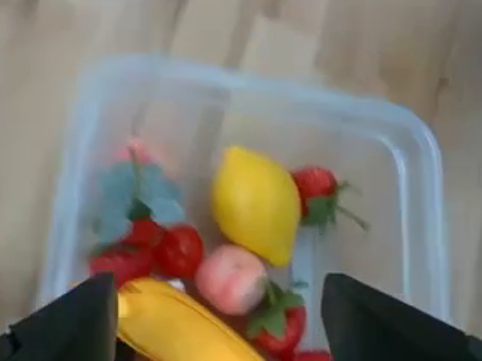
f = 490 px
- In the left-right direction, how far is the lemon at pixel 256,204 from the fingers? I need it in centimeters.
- Right: 2.7 centimeters.
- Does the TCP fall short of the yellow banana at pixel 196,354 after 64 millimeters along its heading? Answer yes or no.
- Yes.
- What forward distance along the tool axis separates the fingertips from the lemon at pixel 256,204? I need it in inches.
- 4.9 inches.
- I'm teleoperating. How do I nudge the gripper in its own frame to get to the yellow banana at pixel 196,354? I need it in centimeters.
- Left: 0.2 centimeters, down: 7.8 centimeters, forward: 8.4 centimeters.
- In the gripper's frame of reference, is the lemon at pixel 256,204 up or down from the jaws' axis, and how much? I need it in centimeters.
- Down: 2.2 centimeters.
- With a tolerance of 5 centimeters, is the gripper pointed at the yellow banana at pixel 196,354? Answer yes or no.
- No.
